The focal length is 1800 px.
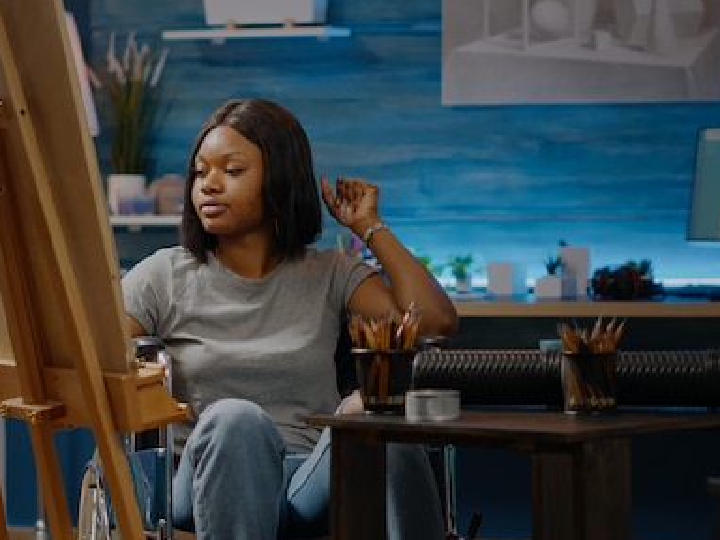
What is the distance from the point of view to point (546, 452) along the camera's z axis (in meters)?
2.37

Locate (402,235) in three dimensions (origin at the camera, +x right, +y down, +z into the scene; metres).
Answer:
(0.13, -0.11, 5.52)

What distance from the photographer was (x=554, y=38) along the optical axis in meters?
5.31

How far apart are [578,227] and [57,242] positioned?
2.97 meters

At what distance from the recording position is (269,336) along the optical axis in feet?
11.3

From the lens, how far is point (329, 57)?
18.2 ft

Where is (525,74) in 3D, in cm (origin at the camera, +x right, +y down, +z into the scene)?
(49, -58, 533)

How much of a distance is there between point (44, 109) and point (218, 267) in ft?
3.02

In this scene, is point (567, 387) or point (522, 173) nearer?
point (567, 387)

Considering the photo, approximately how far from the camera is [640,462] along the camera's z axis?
17.4 ft

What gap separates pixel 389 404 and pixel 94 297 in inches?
17.9

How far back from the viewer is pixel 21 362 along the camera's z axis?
9.05 ft

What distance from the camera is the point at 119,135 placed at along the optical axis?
18.4 feet

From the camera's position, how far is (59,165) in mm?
2637

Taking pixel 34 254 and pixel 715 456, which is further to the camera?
pixel 715 456

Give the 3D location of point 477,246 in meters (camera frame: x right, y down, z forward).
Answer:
(0.35, -0.07, 5.45)

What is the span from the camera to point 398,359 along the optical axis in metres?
2.65

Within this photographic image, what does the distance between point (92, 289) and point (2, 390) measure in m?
0.34

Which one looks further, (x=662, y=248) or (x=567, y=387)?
(x=662, y=248)

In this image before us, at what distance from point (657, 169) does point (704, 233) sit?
312 mm

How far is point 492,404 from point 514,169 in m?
2.75
